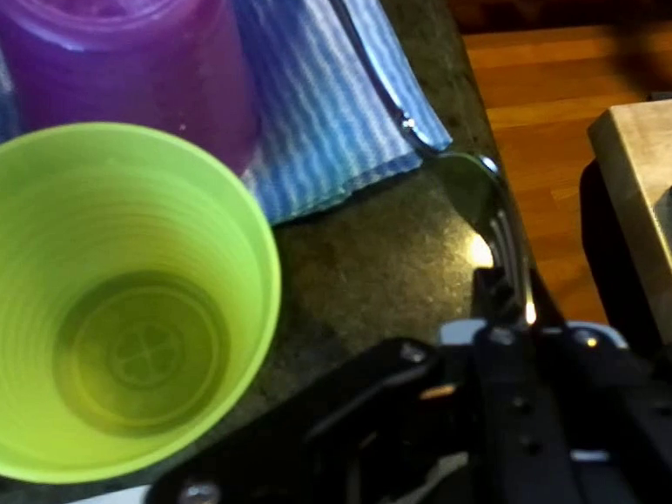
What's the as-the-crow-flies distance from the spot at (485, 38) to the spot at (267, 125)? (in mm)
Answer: 1303mm
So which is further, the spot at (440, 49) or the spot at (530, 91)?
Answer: The spot at (530, 91)
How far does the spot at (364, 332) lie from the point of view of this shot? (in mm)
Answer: 232mm
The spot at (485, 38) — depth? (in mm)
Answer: 1418mm
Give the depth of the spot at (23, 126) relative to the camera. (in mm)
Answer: 228mm
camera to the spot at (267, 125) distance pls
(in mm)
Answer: 245mm
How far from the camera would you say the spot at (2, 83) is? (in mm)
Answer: 236mm
